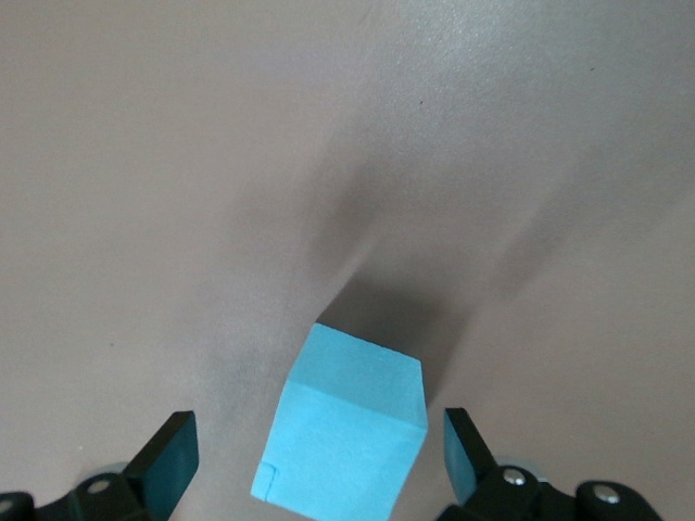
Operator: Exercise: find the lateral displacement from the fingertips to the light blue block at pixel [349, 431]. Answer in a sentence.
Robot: The lateral shift required before the jaws line up with the light blue block at pixel [349, 431] is 0.010 meters to the right.
